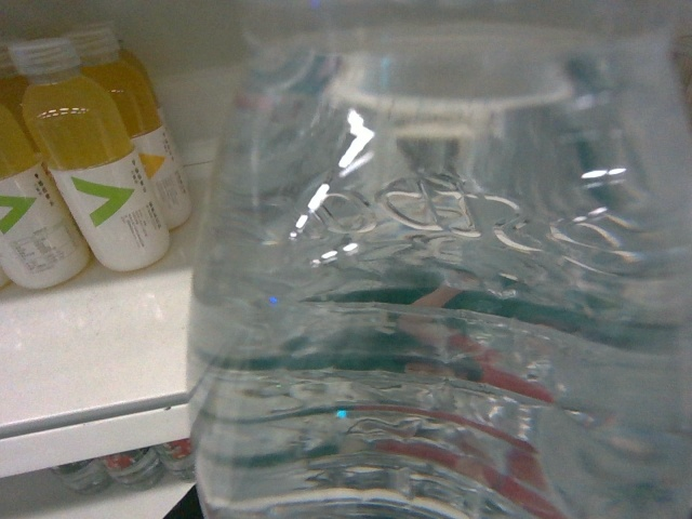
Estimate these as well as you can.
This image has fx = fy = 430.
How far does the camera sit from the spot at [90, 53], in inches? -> 13 inches from the camera.
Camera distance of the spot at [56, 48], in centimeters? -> Close to 30 centimeters.
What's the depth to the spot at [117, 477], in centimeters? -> Roughly 50 centimeters.
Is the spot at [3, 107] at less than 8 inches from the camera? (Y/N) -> N
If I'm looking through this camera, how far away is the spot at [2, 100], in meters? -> Somewhere near 0.33 meters.
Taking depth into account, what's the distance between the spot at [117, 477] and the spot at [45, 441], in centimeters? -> About 28 centimeters.
